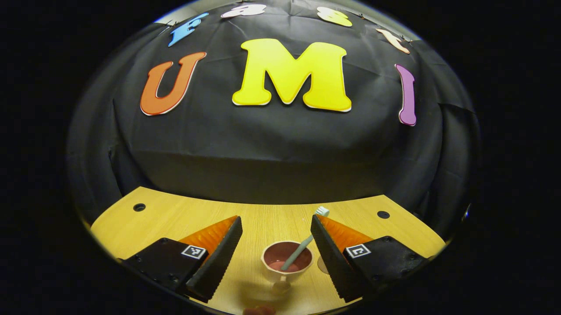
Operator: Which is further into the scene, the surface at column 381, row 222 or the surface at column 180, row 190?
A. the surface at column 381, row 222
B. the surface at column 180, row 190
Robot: B
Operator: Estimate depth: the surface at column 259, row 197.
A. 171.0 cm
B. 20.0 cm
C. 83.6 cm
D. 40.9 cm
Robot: D
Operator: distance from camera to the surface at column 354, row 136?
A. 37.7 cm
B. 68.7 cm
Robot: A
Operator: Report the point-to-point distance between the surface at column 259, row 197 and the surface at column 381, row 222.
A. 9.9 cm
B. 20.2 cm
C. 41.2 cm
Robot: C
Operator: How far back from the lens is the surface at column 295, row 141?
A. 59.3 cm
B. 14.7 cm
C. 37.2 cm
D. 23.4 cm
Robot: C
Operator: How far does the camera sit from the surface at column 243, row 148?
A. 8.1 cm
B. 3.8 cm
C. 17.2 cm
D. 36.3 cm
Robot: D
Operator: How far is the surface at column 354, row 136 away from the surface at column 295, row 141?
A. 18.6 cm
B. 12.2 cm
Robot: A
